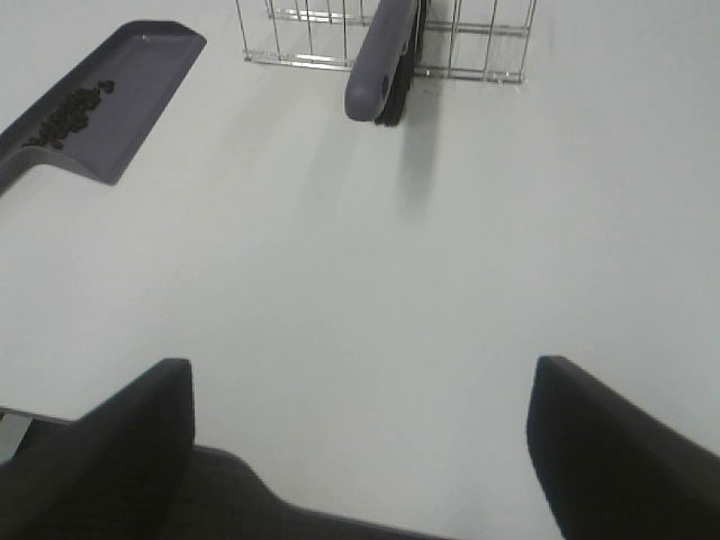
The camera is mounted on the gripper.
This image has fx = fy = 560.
Question: In a straight line, how far is the brush handle at column 390, row 28 from the fingertips, in centimeters? No need to be exact.
Answer: 36

